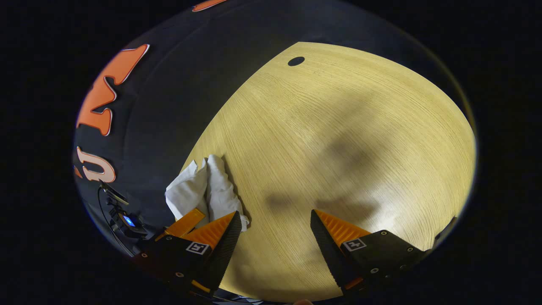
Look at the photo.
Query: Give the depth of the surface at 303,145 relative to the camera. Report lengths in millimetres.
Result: 206 mm
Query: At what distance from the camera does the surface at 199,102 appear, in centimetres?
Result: 37.7 cm
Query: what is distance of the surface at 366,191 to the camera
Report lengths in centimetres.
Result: 13.3 cm
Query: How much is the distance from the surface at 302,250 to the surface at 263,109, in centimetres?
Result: 32.5 cm
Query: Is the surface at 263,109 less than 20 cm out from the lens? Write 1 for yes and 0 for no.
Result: 0
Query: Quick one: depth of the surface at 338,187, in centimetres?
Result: 15.7 cm
